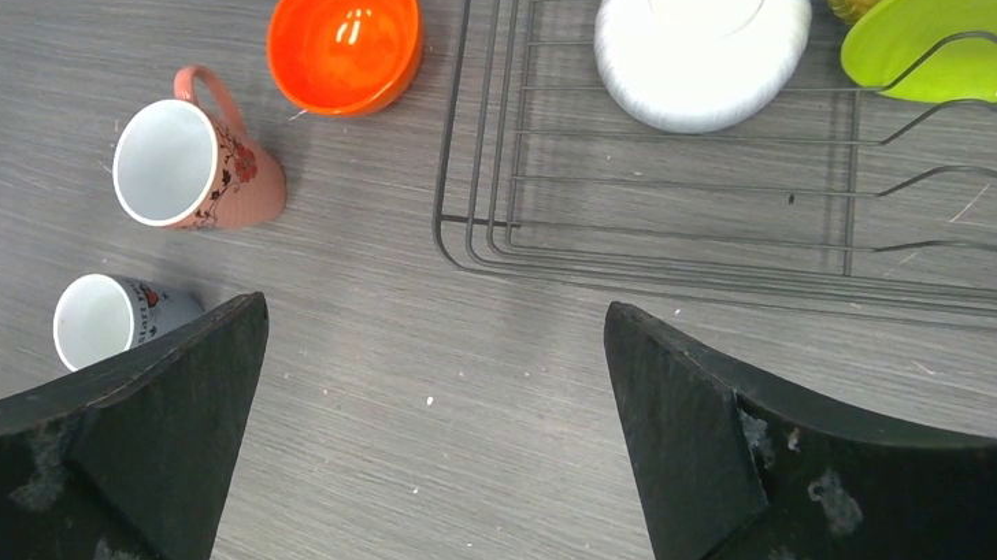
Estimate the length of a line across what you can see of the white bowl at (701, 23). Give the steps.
Real span ≈ 11.0 cm
Edge pixels: (595, 27), (810, 27)
Span in the image = 810 - 595 = 215 px
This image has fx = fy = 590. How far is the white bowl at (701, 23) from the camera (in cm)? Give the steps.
Depth = focal length * real span / span in the image = 590 * 11.0 / 215 = 30.2 cm
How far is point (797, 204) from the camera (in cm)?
35.4
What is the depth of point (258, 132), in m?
0.475
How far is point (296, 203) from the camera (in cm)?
45.7
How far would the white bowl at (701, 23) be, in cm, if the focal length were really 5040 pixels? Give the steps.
Depth = focal length * real span / span in the image = 5040 * 11.0 / 215 = 257.9 cm
